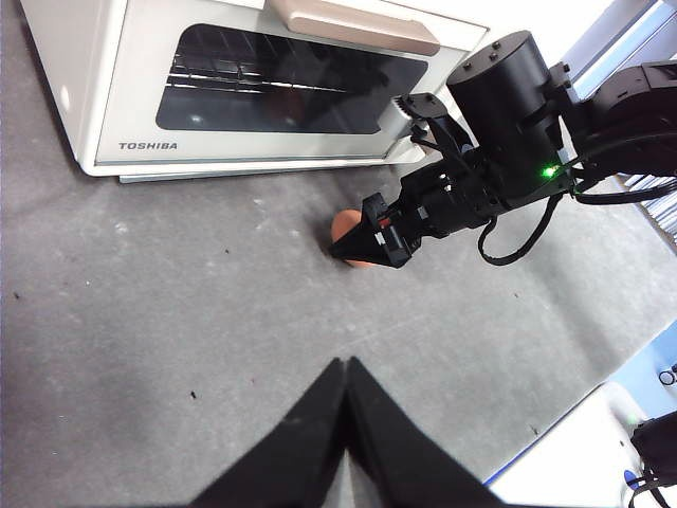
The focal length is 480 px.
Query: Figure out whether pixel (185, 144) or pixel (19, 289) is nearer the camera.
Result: pixel (19, 289)
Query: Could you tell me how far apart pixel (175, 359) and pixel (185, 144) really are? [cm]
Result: 15.8 cm
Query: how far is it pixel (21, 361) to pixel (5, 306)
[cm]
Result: 3.7 cm
